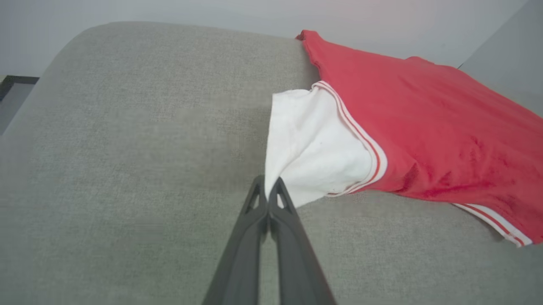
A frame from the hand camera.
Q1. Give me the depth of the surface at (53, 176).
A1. 18.7cm

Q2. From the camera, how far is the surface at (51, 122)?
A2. 21.4cm

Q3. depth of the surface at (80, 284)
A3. 15.4cm

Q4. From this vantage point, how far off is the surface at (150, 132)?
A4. 21.8cm

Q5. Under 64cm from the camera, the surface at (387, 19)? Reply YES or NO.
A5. YES

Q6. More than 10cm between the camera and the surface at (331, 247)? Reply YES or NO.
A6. YES

